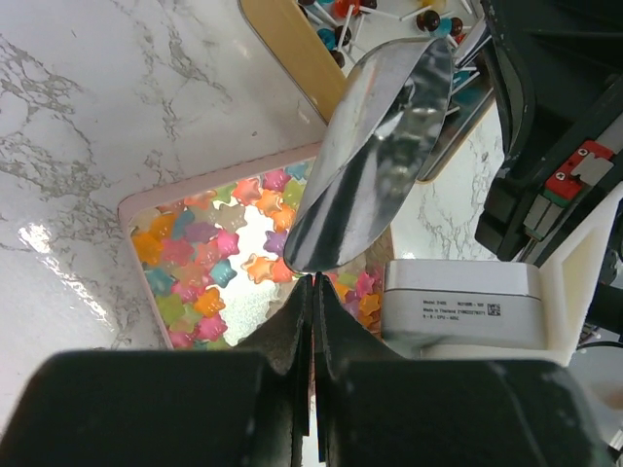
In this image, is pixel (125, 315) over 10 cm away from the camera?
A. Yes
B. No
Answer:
A.
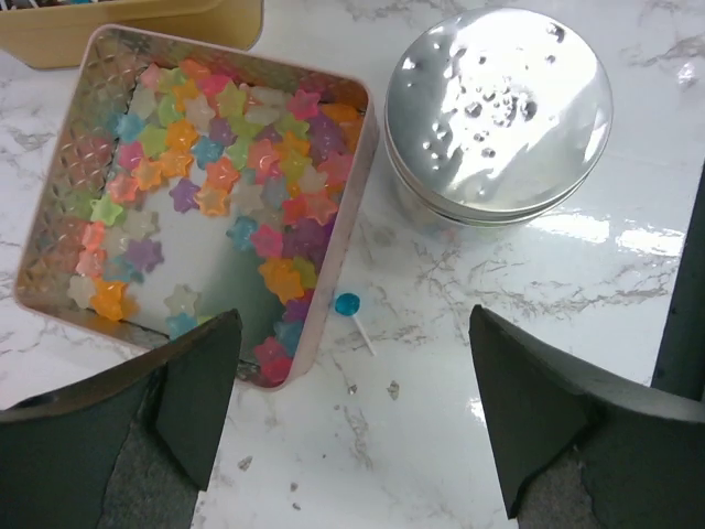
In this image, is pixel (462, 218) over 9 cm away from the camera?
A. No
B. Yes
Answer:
B.
